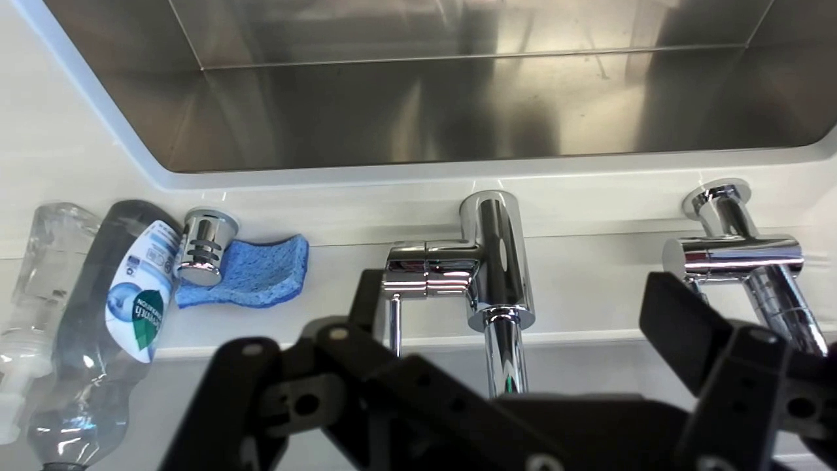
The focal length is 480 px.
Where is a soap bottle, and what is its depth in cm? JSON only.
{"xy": [134, 288], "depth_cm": 36.9}
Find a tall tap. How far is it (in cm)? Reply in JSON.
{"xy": [499, 261], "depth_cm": 37.6}
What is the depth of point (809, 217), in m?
0.452
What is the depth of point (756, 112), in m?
0.427
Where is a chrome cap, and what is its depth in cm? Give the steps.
Position in the image: (208, 244)
Edges: (196, 284), (214, 210)
Apparent span = √((214 - 196)² + (284 - 210)²) = 76 px
Physical span ≈ 6.5 cm
Distance = focal length · physical span / apparent span = 480 · 6.5 / 76 = 41.1 cm
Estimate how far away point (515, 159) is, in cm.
40.4
